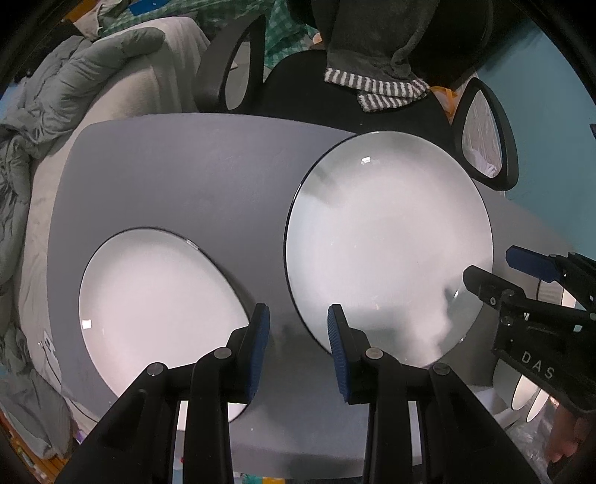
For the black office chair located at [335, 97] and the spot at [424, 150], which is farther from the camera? The black office chair located at [335, 97] is further away.
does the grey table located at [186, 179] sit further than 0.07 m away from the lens Yes.
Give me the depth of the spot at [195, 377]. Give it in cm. About 6.2 cm from the camera.
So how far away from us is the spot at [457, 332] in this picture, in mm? 154 mm.
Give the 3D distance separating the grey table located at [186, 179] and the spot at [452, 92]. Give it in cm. About 91.3 cm, straight-line.
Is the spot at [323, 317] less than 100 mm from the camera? No.
